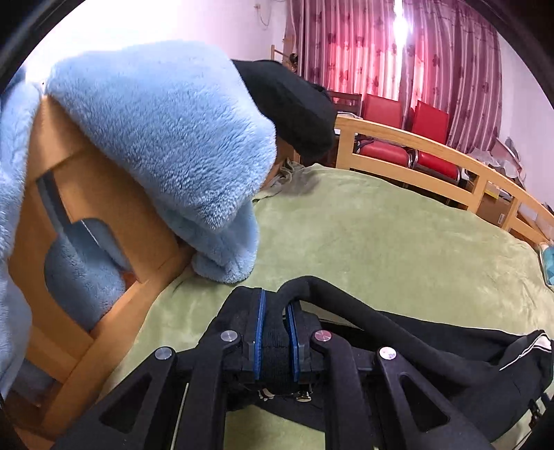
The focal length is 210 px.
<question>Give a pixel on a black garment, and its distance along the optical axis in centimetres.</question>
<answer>294,104, 43.3 centimeters</answer>
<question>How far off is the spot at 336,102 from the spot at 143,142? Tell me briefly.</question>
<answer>Approximately 203.3 centimeters.</answer>
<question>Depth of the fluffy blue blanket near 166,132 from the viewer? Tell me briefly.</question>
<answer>Looks like 19.3 centimeters.</answer>
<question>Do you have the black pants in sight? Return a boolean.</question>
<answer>true</answer>
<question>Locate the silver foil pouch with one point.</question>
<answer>I can't tell, because I don't see any silver foil pouch.</answer>
